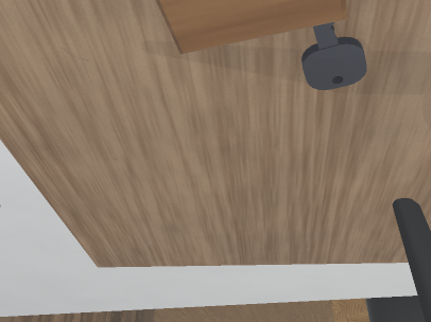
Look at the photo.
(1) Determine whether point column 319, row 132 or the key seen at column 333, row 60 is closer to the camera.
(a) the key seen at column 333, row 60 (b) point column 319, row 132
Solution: (a) the key seen at column 333, row 60
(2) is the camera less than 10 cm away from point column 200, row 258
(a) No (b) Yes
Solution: (a) No
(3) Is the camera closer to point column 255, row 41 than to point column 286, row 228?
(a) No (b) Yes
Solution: (b) Yes
